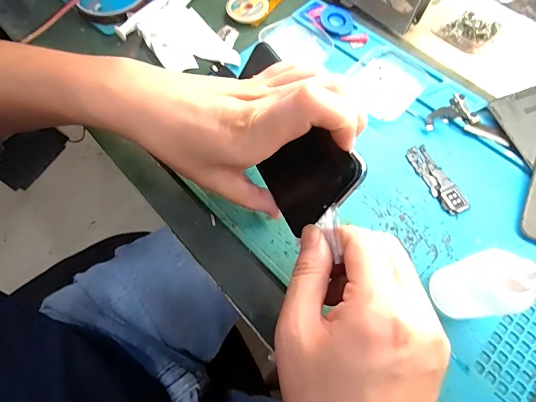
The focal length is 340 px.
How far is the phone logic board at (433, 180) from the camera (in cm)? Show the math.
Edge pixels: (410, 148), (462, 212)
Actual size: about 6.9 cm
Apparent size = sqrt((462 - 410)^2 + (212 - 148)^2) = 82 px
Distance = focal length * actual size / apparent size = 340 * 6.9 / 82 = 28.6 cm
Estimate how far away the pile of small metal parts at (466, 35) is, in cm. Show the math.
Edge pixels: (432, 32), (500, 25)
Actual size: about 7.2 cm
Apparent size = sqrt((500 - 432)^2 + (32 - 25)^2) = 68 px
Distance = focal length * actual size / apparent size = 340 * 7.2 / 68 = 36.0 cm
